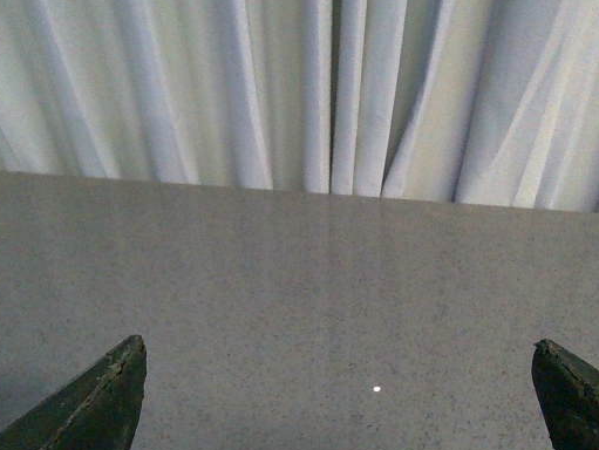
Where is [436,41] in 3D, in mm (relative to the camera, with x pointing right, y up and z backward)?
(155, 207, -533)

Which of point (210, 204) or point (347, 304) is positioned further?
point (210, 204)

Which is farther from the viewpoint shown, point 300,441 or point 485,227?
point 485,227

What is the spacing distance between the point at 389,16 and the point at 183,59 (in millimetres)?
290

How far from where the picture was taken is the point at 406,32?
1.794 feet

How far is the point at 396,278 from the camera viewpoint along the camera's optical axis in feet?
1.656

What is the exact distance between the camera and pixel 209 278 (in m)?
0.514

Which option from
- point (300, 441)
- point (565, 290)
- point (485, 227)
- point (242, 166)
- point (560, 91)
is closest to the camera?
point (300, 441)

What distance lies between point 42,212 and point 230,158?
0.278 metres

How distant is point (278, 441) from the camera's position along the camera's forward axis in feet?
1.096

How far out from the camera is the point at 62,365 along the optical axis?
40.7 cm

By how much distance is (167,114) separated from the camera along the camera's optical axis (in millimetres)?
680

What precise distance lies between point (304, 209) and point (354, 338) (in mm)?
262

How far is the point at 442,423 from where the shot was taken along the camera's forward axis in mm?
343

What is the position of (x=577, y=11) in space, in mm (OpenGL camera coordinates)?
(283, 218, -480)

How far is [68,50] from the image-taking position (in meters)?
0.664

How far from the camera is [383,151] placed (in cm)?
62.7

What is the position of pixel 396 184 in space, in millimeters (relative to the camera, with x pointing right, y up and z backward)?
(135, 56, -653)

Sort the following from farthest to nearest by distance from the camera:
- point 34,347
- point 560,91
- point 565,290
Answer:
1. point 560,91
2. point 565,290
3. point 34,347

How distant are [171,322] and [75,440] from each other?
395 millimetres

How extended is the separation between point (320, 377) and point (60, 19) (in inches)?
23.29

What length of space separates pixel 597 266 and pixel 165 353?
468mm

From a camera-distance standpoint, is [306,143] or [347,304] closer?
[347,304]
